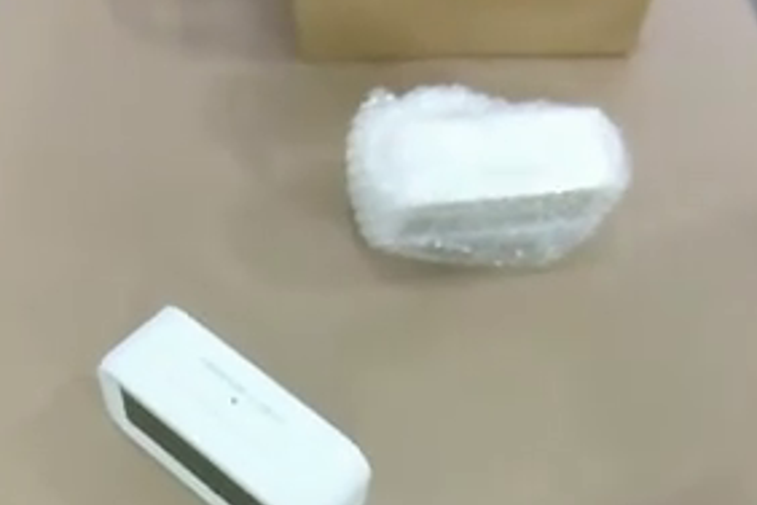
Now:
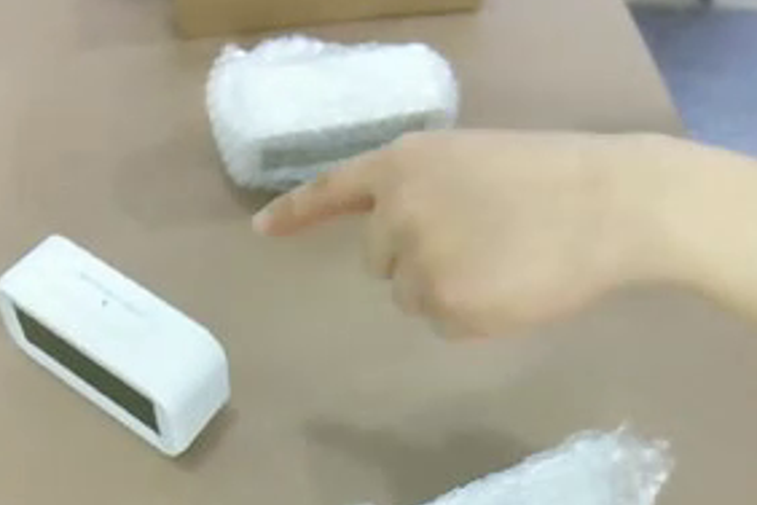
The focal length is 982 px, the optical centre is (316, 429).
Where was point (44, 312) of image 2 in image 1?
[159, 404]
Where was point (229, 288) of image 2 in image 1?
[360, 372]
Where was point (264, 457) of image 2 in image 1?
out of view
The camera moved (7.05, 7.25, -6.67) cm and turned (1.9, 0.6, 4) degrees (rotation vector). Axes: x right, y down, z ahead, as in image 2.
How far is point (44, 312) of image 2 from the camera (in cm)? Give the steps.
Same point in image 1: (159, 404)
Lens distortion: too large to triangulate
Depth: about 51.2 cm
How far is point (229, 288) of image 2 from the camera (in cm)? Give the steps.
Same point in image 1: (360, 372)
Lens distortion: small
Without the rotation = (360, 372) rotated by (-1.9, -0.6, -4) degrees = (347, 402)
Parallax in x = 347 - 229 = 118 px
Pixels from centre = 347 - 316 = 31 px
Depth = (focal length * move right - pixels from centre * move ahead) / parallax = (982 * 7.05 - 31 * (-6.67)) / 118 = (6923.1 - (-206.77)) / 118 = 7129.87 / 118 = 60.4 cm
